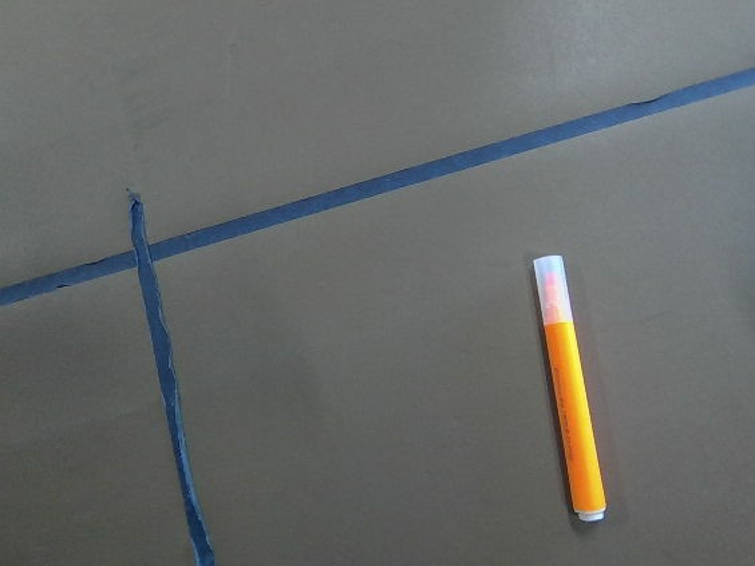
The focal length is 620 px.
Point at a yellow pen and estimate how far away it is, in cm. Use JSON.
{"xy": [566, 371], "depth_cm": 32.5}
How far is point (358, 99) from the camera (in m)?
0.365
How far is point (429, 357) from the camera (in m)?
0.333
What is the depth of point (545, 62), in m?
0.367
